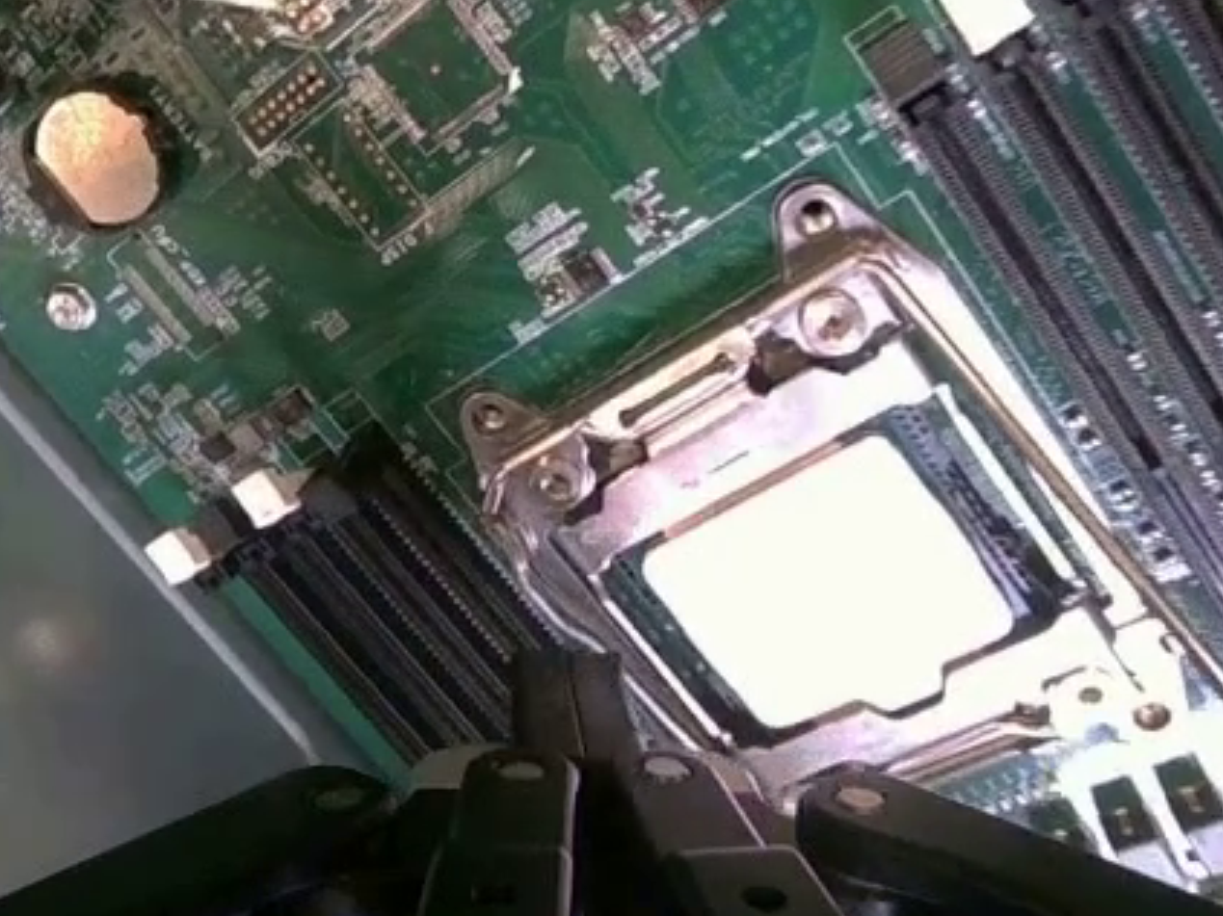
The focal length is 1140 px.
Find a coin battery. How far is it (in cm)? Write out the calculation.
Position in the image: (99, 160)
Endpoints: (50, 105), (152, 207)
Span in pixels = √((152 − 50)² + (207 − 105)²) = 144 px
True span ≈ 2.1 cm
Depth = focal length × true span ÷ span in pixels = 1140 × 2.1 ÷ 144 = 16.6 cm
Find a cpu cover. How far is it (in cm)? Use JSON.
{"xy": [689, 417], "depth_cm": 16.1}
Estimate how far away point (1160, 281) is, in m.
0.14
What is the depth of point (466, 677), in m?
0.19
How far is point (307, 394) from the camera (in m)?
0.18
